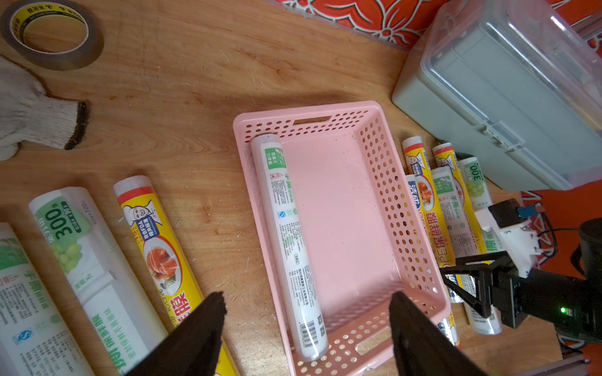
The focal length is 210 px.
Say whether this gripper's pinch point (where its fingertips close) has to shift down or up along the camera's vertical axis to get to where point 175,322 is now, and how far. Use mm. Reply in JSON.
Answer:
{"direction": "down", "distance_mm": 106}

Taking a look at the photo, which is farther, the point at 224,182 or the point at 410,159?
the point at 410,159

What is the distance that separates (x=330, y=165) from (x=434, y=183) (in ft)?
0.723

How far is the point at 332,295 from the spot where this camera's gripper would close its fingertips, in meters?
0.284

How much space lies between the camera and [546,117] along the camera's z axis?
365 mm

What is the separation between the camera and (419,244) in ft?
1.132

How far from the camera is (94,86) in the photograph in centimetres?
30.9

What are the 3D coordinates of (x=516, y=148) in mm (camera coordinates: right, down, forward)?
(432, -65, 425)

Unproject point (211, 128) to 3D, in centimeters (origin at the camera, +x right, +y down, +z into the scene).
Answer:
(-15.3, -8.4, 34.9)

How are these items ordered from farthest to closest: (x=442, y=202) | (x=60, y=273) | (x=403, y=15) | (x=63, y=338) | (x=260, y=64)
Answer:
(x=403, y=15) > (x=442, y=202) > (x=260, y=64) > (x=60, y=273) > (x=63, y=338)

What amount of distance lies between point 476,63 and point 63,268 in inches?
24.79

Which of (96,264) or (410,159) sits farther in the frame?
(410,159)

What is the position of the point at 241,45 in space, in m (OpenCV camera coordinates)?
(-0.119, -0.247, 0.404)

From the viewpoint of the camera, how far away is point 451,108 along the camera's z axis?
1.405 feet

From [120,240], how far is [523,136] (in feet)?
2.283

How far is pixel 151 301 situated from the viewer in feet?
0.901

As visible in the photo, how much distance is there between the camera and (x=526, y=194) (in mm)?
605

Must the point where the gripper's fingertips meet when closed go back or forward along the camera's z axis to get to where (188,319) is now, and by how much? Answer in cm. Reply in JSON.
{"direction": "back", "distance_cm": 2.0}

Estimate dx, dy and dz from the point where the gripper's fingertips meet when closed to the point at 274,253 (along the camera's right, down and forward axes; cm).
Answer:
(-4.1, 4.3, 20.1)

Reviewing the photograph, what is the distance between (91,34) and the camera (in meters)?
0.306

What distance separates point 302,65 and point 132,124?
0.319m

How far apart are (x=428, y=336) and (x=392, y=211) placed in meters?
0.342

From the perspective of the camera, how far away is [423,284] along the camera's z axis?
34.2cm

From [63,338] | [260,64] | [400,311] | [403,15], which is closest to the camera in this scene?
[400,311]

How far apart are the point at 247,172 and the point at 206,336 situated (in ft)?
0.696

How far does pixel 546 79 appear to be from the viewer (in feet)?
1.080

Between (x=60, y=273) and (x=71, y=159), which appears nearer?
(x=60, y=273)
